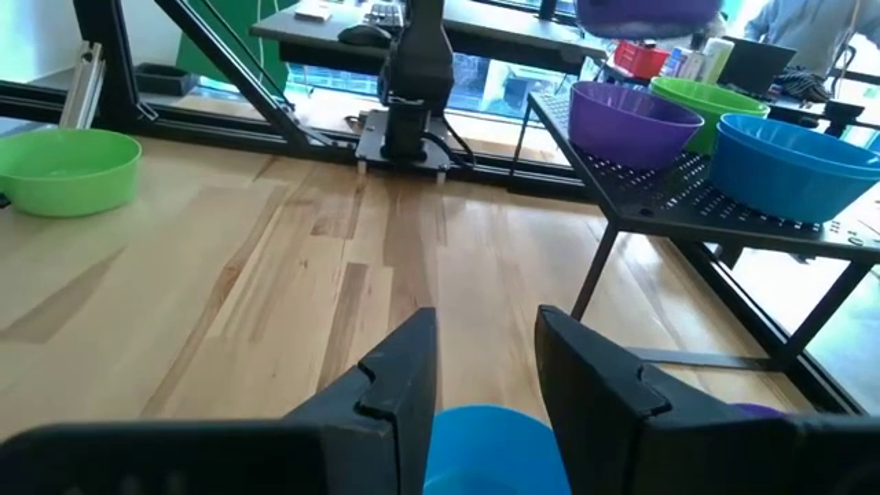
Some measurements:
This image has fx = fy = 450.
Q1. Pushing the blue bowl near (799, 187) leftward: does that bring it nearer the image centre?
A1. Yes.

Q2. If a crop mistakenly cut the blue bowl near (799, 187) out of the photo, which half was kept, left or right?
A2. Left.

